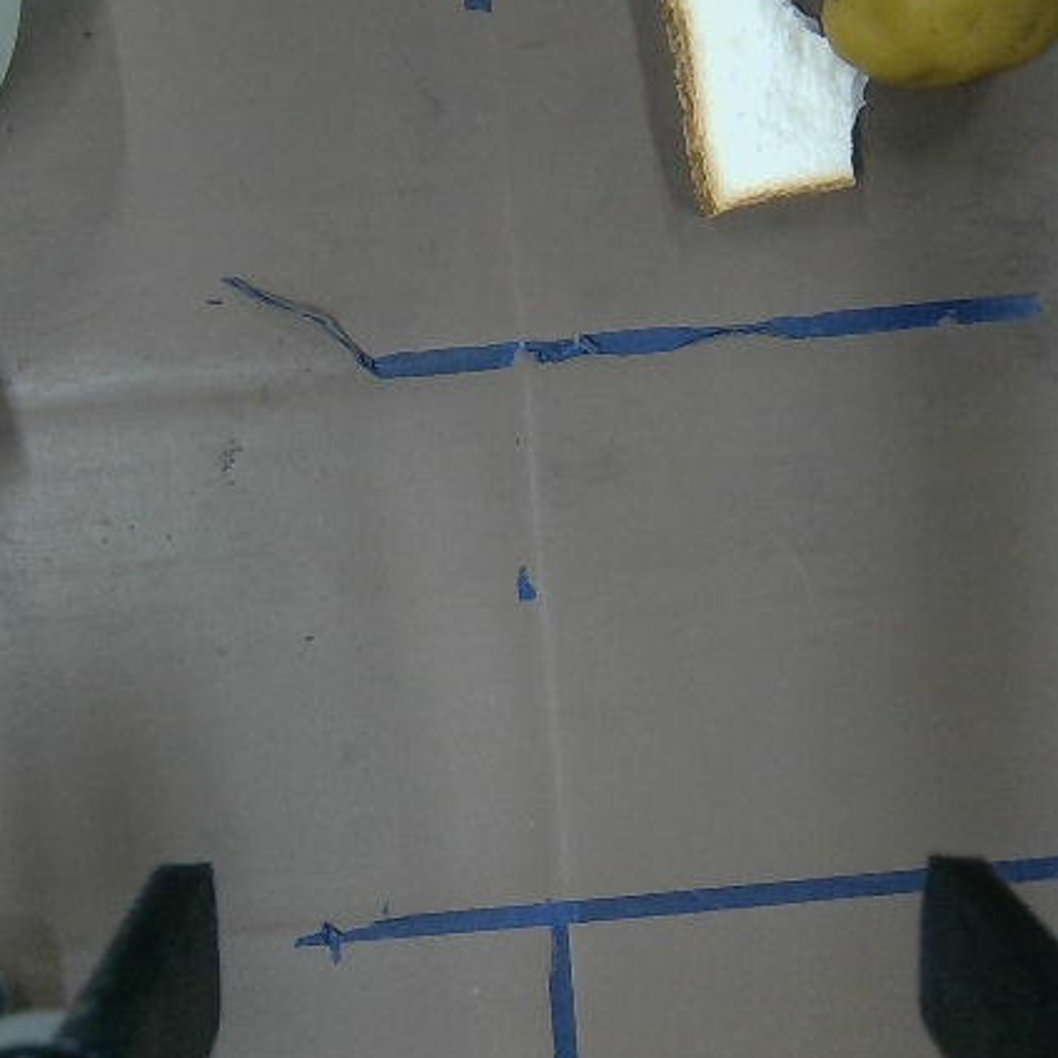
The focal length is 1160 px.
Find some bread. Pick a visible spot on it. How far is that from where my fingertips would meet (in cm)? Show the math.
Where the fingertips would meet: pixel (564, 889), depth ≈ 16.0 cm
Bread: pixel (769, 98), depth ≈ 44.2 cm
Ahead = object depth - fingertip depth = 44.2 - 16.0 = 28.2 cm
Right of the fingertips ≈ 9.9 cm
Down from the fingertips ≈ -20.0 cm
Total distance = sqrt(ahead^2 + right^2 + down^2) = sqrt(28.2^2 + 9.9^2 + (-20.0)^2) = 36.0 cm
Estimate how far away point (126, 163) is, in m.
0.46
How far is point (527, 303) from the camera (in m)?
0.47
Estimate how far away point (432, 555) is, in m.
0.48
